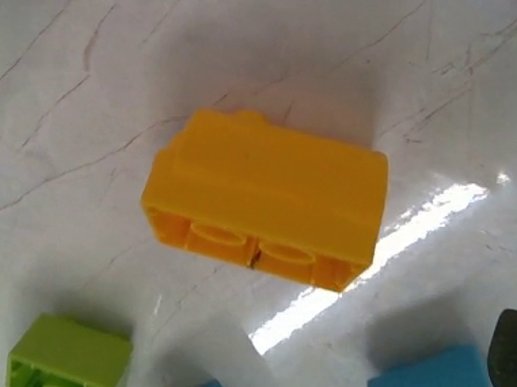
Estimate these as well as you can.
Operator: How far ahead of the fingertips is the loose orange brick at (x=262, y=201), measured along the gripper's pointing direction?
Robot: 2.3 centimeters.
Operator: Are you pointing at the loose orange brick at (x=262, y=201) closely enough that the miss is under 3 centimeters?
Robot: Yes.
